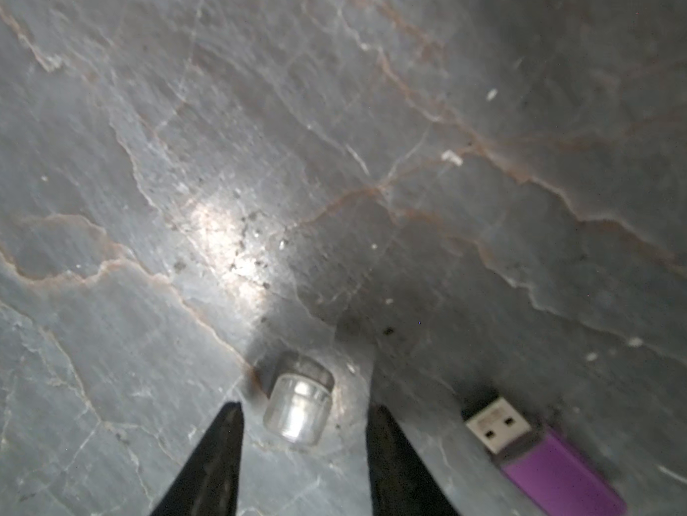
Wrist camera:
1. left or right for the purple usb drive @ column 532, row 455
Right, as far as I can tell.
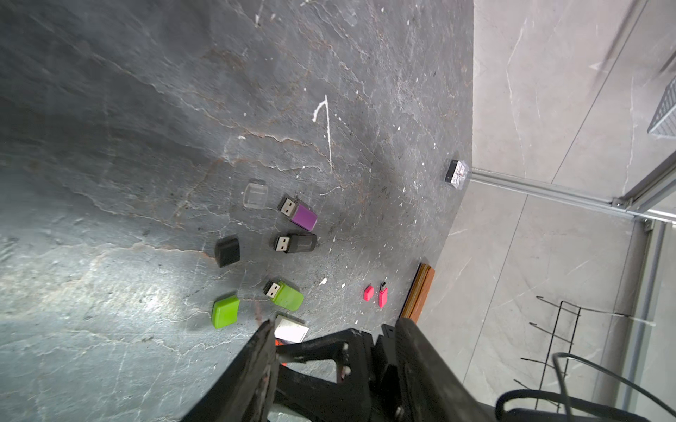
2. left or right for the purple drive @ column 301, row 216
Left, as far as I can tell.
